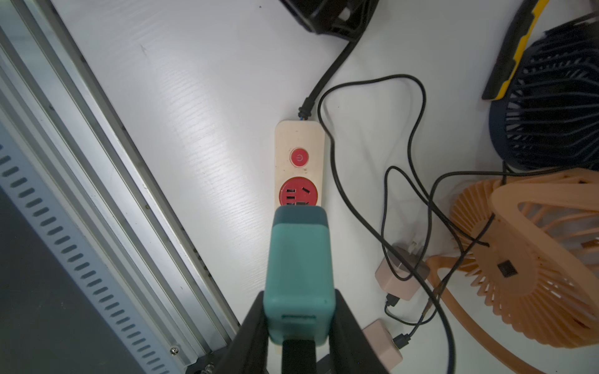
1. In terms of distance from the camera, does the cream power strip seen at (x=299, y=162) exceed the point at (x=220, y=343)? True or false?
False
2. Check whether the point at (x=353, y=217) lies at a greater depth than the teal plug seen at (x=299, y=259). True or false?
True
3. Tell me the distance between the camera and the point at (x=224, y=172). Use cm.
22.1 centimetres
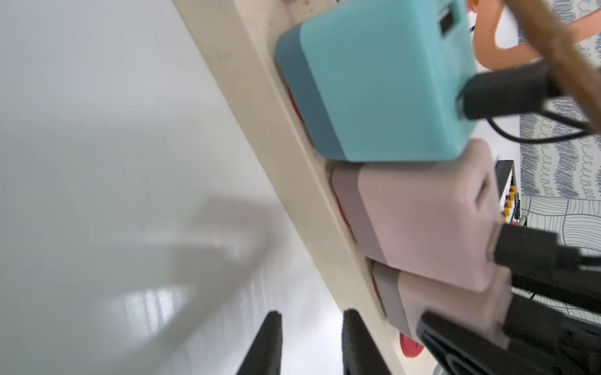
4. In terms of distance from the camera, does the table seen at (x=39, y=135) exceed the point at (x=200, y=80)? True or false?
False
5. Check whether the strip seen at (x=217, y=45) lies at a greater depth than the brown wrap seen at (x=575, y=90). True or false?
True
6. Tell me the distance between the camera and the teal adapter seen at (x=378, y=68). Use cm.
6.2 centimetres
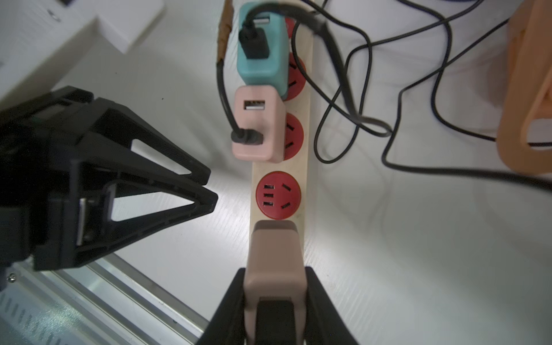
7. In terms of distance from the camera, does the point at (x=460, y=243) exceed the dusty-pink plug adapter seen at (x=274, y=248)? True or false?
True
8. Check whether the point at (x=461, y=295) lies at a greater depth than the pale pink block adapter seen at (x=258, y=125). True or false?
True
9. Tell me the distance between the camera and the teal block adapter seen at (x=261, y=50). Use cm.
10.5 centimetres
